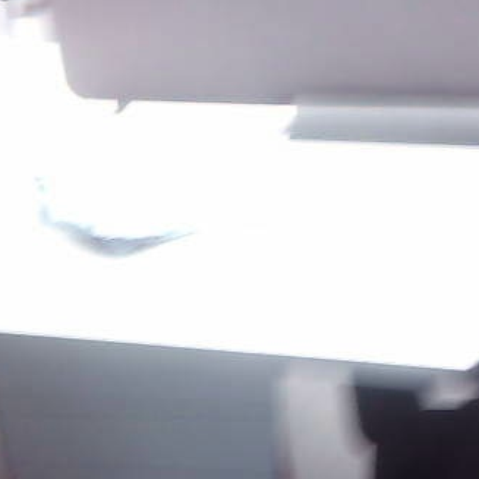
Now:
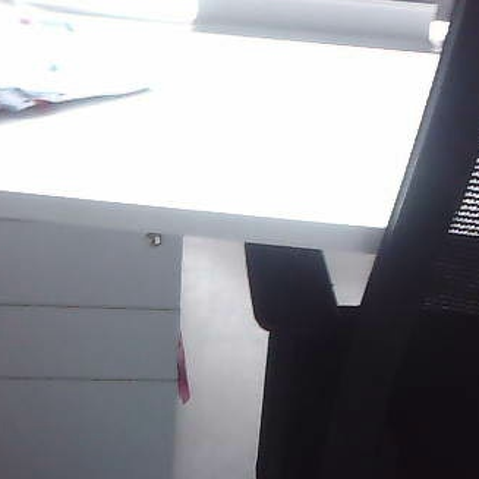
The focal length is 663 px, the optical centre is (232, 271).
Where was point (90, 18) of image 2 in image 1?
[196, 130]
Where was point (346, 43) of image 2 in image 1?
[443, 140]
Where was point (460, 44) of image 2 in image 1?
out of view
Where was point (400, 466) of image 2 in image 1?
out of view
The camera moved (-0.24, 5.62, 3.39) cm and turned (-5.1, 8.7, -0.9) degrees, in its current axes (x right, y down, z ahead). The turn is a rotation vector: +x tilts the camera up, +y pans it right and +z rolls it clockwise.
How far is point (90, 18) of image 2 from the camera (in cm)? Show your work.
Match in image 1: (196, 130)
Lens distortion: small
Without the rotation = (196, 130) rotated by (5.1, -8.7, 0.9) degrees = (94, 62)
Disparity in y = 62 - 18 = 44 px
Pixels from centre = 62 - 271 = -209 px
Depth = (focal length * move down - pixels from centre * move ahead) / disparity = (663 * 5.62 - (-209) * 3.39) / 44 = (3726.06 - (-708.51)) / 44 = 4434.57 / 44 = 100.8 cm
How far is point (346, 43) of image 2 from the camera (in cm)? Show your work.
Match in image 1: (443, 140)
Lens distortion: small
Without the rotation = (443, 140) rotated by (5.1, -8.7, 0.9) degrees = (342, 86)
Disparity in y = 86 - 43 = 43 px
Pixels from centre = 86 - 271 = -185 px
Depth = (focal length * move down - pixels from centre * move ahead) / disparity = (663 * 5.62 - (-185) * 3.39) / 43 = (3726.06 - (-627.15)) / 43 = 4353.21 / 43 = 101.2 cm
